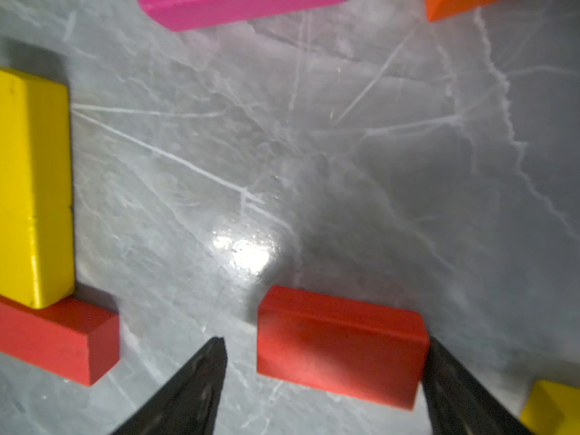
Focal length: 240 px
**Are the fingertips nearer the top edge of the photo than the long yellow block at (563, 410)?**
yes

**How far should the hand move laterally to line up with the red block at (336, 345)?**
right: 0.9 centimeters

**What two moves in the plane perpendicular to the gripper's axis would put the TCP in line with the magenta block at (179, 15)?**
left: 4.1 centimeters and up: 10.5 centimeters

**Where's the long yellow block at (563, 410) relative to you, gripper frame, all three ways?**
right: 8.3 centimeters, down: 0.3 centimeters and back: 1.7 centimeters

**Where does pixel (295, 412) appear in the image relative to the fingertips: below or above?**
below

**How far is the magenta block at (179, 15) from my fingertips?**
roughly 11.6 centimeters

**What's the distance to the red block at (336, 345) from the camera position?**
roughly 8.7 centimeters

